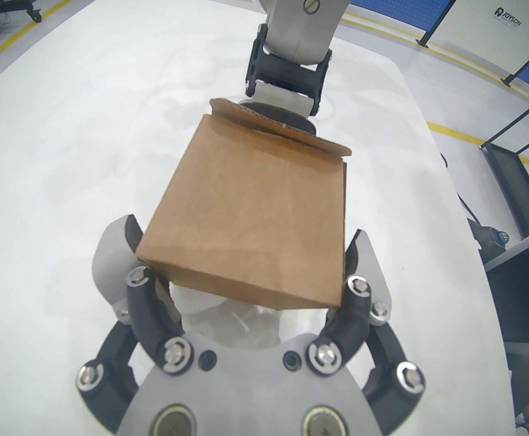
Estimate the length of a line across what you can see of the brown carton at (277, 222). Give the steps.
Physical size: about 8.0 cm
Edge pixels: (171, 180), (343, 248)
Size in the image = sqrt((343 - 171)^2 + (248 - 180)^2) = 185 px
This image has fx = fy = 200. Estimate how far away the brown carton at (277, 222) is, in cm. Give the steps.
Distance from the camera = focal length * physical size / size in the image = 200 * 8.0 / 185 = 8.6 cm
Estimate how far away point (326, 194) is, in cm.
9.6
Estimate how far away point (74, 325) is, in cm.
11.7
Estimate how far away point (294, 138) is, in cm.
10.6
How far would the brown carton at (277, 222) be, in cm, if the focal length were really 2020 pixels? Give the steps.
Distance from the camera = focal length * physical size / size in the image = 2020 * 8.0 / 185 = 87.4 cm
